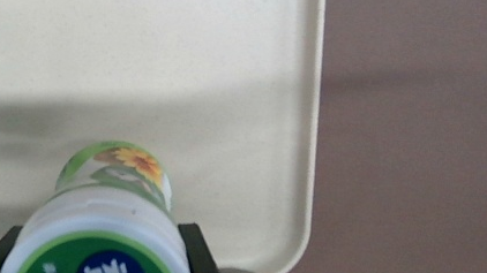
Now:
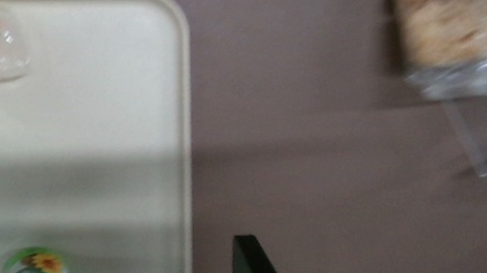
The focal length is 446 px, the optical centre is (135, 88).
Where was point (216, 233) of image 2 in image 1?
[347, 128]
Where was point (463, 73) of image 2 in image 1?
out of view
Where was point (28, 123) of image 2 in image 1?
out of view
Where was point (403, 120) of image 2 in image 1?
out of view
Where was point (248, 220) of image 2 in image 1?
[393, 111]
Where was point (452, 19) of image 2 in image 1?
out of view
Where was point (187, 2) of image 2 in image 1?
out of view
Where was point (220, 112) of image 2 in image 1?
out of view
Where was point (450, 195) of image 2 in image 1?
out of view
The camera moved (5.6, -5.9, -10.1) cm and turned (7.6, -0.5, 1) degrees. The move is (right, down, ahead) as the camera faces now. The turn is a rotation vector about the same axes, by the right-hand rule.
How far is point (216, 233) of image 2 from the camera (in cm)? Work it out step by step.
Match in image 1: (347, 128)
Lens distortion: small
Corrected for the turn = (347, 128) rotated by (-7.6, 0.5, -1) degrees = (357, 185)
Parallax in x = 357 - 216 = 141 px
Pixels from centre = 357 - 135 = 222 px
Depth = (focal length * move right - pixels from centre * move ahead) / parallax = (446 * 5.6 - 222 * (-10.1)) / 141 = (2497.6 - (-2242.2)) / 141 = 4739.8 / 141 = 33.6 cm
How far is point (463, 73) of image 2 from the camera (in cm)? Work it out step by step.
Match in image 1: out of view, so can't triangulate
Depth: about 28.3 cm
